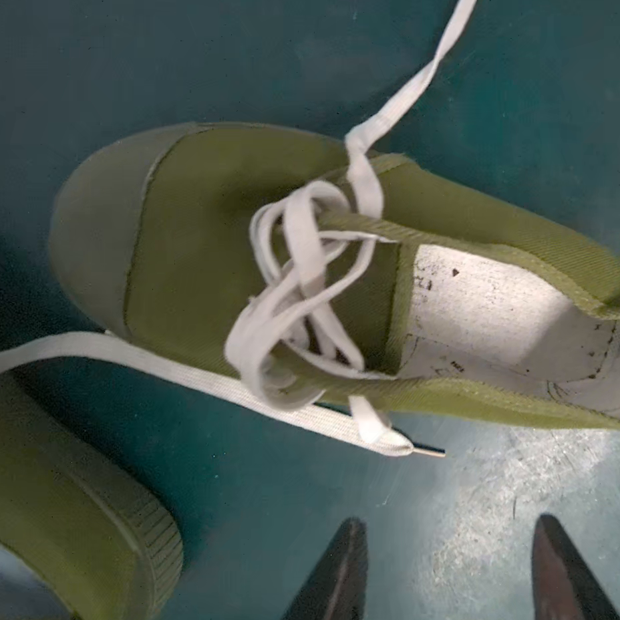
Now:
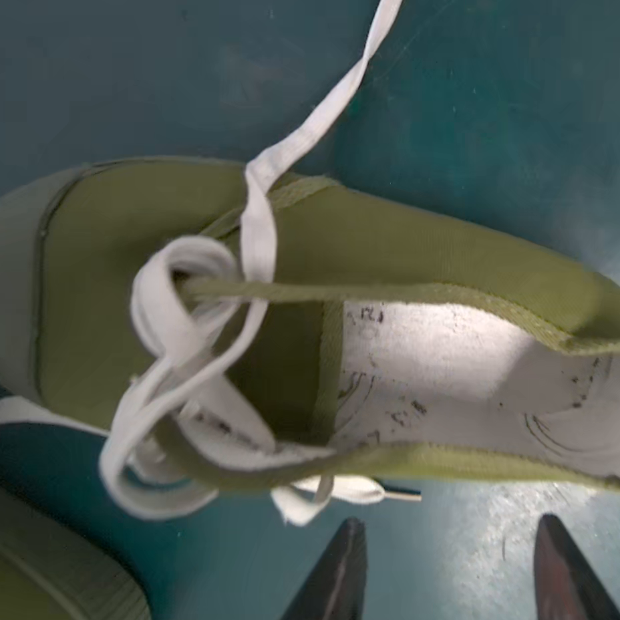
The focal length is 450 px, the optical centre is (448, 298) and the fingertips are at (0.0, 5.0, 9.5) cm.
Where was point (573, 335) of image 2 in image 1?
[605, 304]
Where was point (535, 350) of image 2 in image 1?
[564, 322]
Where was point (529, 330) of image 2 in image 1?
[569, 296]
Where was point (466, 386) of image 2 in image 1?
[498, 351]
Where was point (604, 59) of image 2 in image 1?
out of view
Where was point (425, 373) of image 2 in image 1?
[464, 337]
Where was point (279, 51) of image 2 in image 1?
[355, 48]
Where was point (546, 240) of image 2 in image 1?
[578, 230]
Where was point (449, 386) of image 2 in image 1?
[485, 350]
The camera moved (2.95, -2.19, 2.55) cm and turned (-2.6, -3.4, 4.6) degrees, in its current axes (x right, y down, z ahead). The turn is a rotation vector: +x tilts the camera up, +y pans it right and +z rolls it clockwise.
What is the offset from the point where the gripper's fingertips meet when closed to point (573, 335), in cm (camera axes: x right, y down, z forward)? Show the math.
Same point in image 1: (605, 304)
Lens distortion: small
Without the rotation = (605, 304) rotated by (2.6, 3.4, -4.6) degrees = (635, 269)
Disparity in y = 269 − 335 = -66 px
Pixels from centre = 269 − 298 = -29 px
Depth = (focal length × move down − pixels from centre × move ahead) ÷ disparity = (450 × (-2.19) − (-29) × 2.55) ÷ (-66) = (-985.5 − (-73.95)) ÷ (-66) = -911.55 ÷ (-66) = 13.8 cm
Right of the camera = (x − centre x) × depth ÷ focal length = (573 − 448) × 13.8 ÷ 450 = 3.8 cm
Down from the camera = (y − centre y) × depth ÷ focal length = (335 − 298) × 13.8 ÷ 450 = 1.1 cm
From the fingertips = (right, down, depth) − fingertips = (3.8, 1.1, 13.8) − (0.0, 5.0, 9.5) = (3.8, -3.9, 4.3) cm
Between the fingers? no
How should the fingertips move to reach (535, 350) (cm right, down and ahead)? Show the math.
Same point in image 1: (564, 322)
Lens distortion: small
Without the rotation = (564, 322) rotated by (2.6, 3.4, -4.6) degrees = (594, 291)
Disparity in x = 594 − 535 = 59 px
Pixels from centre = 594 − 448 = 146 px
Depth = (focal length × move right − pixels from centre × move ahead) ÷ disparity = (450 × 2.95 − 146 × 2.55) ÷ 59 = (1327.5 − 372.3) ÷ 59 = 955.2 ÷ 59 = 16.2 cm
Right of the camera ≈ 3.1 cm
Down from the camera ≈ 1.7 cm
From the fingertips = (right, down, depth) − fingertips = (3.1, 1.7, 16.2) − (0.0, 5.0, 9.5) = (3.1, -3.3, 6.7) cm
Between the fingers? no
